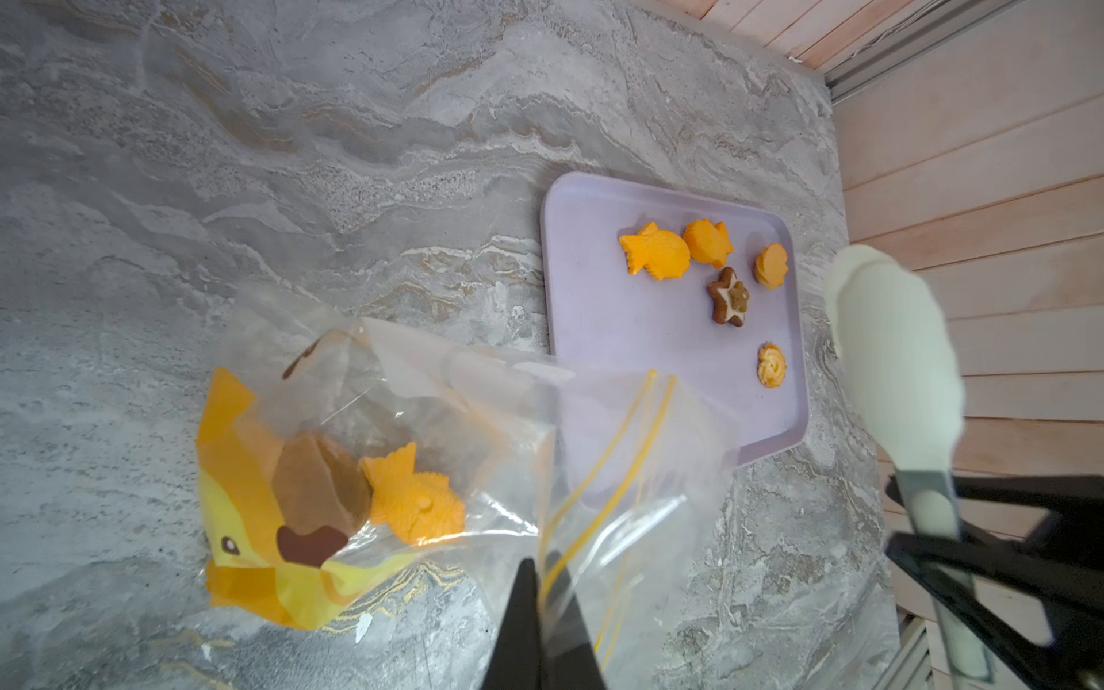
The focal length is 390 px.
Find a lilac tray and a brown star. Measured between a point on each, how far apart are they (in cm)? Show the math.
Lilac tray: at (623, 322), depth ≈ 29.2 cm
Brown star: at (730, 295), depth ≈ 33.8 cm
Difference across the image ≈ 10.7 cm
Depth difference = 33.8 − 29.2 = 4.6 cm
Distance = √(difference across the image² + depth difference²) = √(10.7² + 4.6²) = 11.6 cm
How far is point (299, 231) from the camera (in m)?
0.189
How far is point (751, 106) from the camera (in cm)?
40.0
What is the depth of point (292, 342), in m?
0.185
